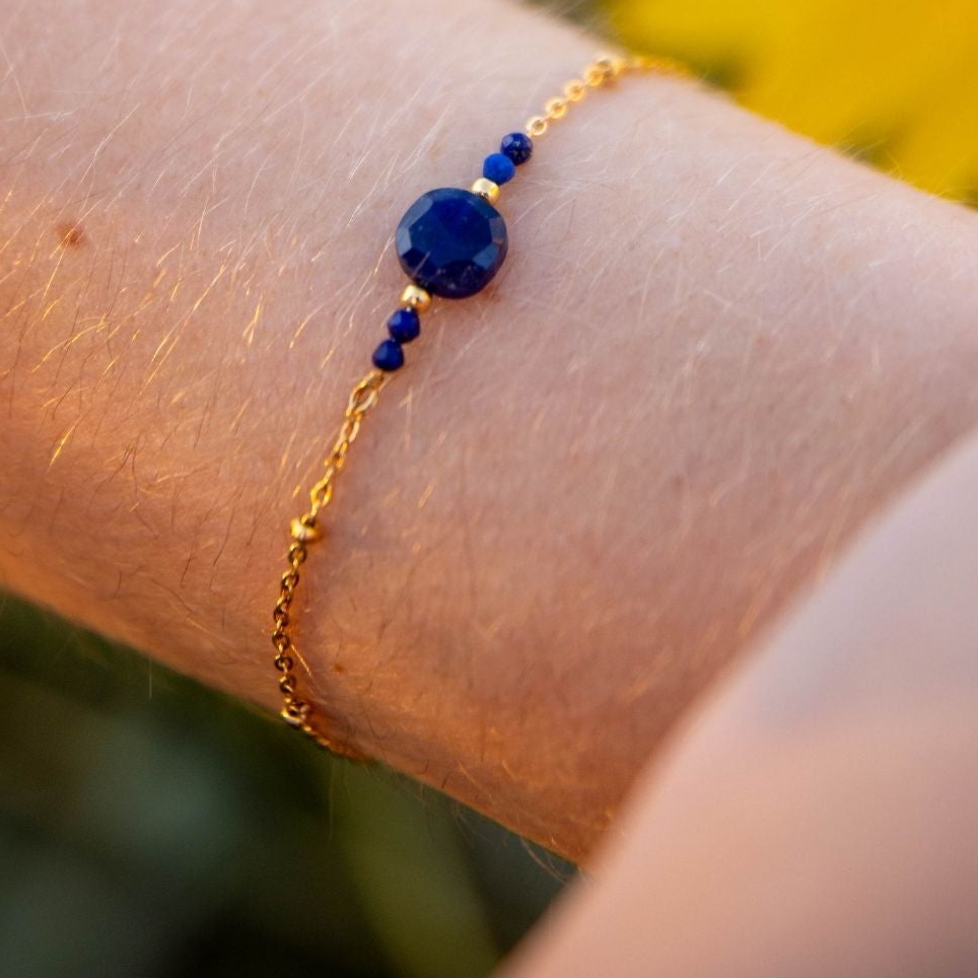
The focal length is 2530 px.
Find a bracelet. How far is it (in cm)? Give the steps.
Position in the image: (437, 273)
Opposite edges: (283, 716), (607, 54)
Apparent span = √((607 - 283)² + (716 - 54)²) = 737 px
True span ≈ 5.4 cm
Distance = focal length × true span / apparent span = 2530 × 5.4 / 737 = 18.5 cm
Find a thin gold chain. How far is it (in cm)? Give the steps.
Position in the image: (371, 393)
Opposite edges: (283, 711), (607, 54)
Apparent span = √((607 - 283)² + (711 - 54)²) = 733 px
True span ≈ 5.4 cm
Distance = focal length × true span / apparent span = 2530 × 5.4 / 733 = 18.6 cm
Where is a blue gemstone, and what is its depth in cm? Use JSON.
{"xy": [451, 241], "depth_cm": 18.3}
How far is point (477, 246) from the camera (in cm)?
18.4
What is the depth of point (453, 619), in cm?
18.1
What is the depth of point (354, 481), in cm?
18.3
